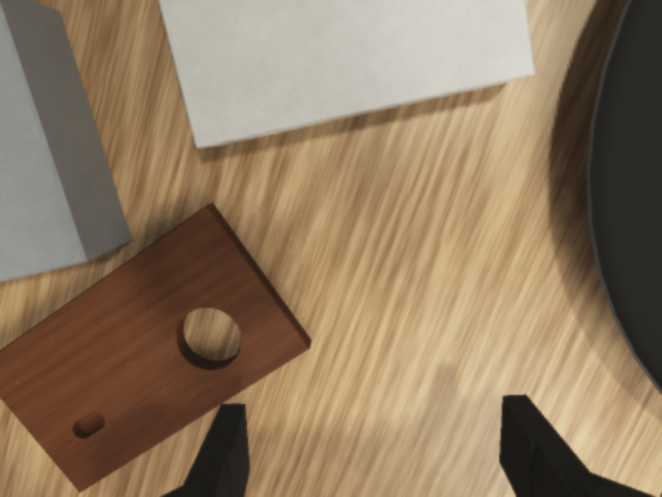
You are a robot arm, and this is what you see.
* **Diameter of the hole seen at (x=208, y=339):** 2.2 centimeters
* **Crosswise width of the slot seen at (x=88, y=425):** 0.7 centimeters
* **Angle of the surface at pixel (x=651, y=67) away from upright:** 65°
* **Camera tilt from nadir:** 12°
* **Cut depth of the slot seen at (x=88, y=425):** 0.5 centimeters
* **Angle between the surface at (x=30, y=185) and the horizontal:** 0°
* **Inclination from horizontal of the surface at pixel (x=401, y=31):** 0°
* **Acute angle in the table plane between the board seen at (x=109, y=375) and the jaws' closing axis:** 33°
